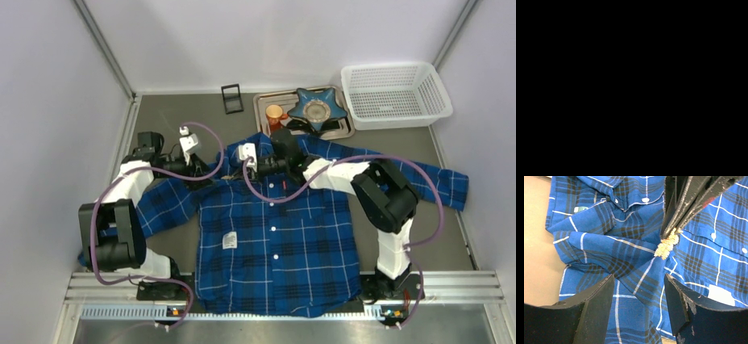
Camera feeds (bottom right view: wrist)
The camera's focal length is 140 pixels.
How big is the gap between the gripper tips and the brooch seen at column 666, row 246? 4.6 centimeters.
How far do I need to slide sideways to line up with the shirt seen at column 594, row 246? 6.6 centimeters to the left.
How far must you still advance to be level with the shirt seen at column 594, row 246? 6.5 centimeters.
